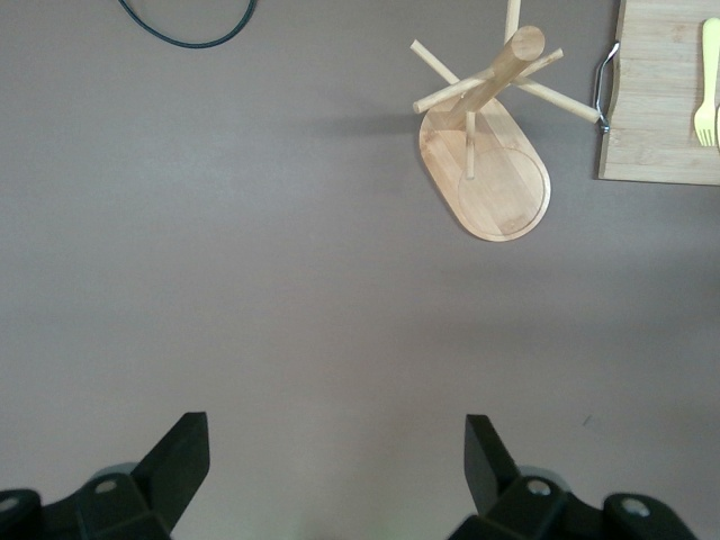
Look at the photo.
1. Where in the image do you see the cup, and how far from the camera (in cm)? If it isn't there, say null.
null
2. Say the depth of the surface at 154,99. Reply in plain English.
Looking through the camera, the surface at 154,99 is about 59.9 centimetres away.
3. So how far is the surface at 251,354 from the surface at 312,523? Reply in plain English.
The vector from the surface at 251,354 to the surface at 312,523 has a length of 29.2 centimetres.
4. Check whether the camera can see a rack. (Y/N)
Y
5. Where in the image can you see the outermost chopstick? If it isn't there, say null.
null
